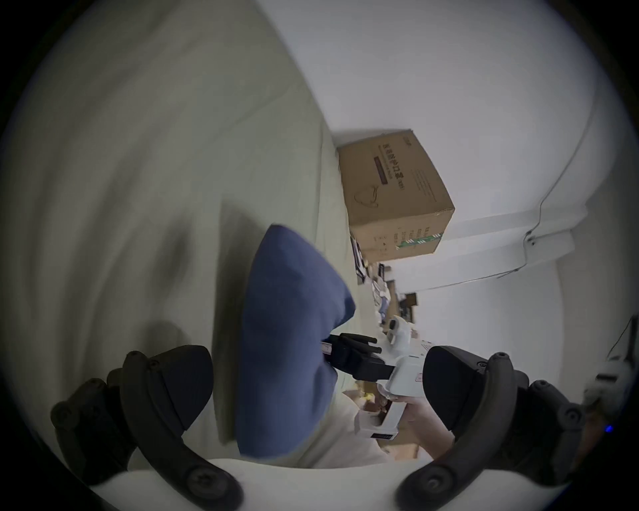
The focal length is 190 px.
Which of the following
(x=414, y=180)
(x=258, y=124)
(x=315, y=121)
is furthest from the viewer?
(x=414, y=180)

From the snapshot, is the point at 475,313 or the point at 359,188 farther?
the point at 475,313

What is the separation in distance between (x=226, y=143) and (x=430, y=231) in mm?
962

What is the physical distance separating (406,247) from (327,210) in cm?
74.1

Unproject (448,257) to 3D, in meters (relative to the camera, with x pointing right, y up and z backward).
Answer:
(2.092, -0.022, -2.630)

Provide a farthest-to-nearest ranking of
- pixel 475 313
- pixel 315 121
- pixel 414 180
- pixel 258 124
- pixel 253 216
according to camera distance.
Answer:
pixel 475 313
pixel 414 180
pixel 315 121
pixel 258 124
pixel 253 216

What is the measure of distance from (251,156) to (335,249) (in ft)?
1.060

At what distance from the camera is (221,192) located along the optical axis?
12.9cm

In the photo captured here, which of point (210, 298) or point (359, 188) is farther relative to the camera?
point (359, 188)

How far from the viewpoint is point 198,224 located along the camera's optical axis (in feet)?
0.348

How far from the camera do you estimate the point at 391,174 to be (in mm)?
841

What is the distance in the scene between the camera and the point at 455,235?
2.001 m

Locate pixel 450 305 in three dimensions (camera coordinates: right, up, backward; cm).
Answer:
(226.5, -85.5, -270.3)

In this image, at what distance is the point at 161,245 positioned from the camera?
0.257 ft

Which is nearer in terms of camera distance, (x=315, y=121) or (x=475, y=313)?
(x=315, y=121)

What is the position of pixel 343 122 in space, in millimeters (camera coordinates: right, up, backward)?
(130, 752, -883)

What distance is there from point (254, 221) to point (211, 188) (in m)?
0.054

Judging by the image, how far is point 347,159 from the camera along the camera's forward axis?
0.975m

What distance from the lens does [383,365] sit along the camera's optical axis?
209 mm

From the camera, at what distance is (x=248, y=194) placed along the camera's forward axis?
0.163 metres

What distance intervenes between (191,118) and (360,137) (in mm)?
1134

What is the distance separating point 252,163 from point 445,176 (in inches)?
64.88

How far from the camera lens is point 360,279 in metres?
0.820
